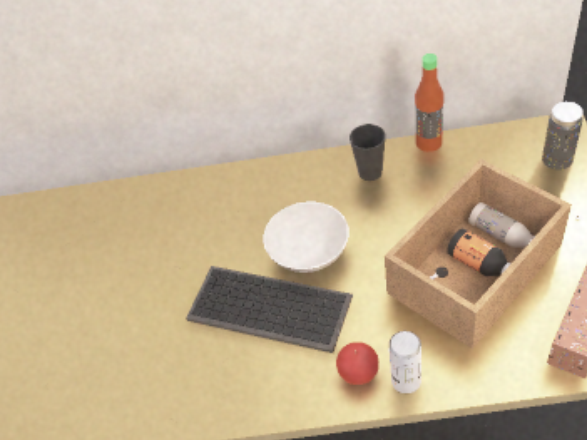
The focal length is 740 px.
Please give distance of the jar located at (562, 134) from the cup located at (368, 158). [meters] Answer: 0.39
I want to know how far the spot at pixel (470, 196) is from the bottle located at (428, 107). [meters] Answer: 0.21
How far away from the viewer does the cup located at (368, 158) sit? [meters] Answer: 1.55
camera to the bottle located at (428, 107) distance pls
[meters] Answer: 1.55
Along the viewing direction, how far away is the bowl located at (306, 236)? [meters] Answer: 1.53
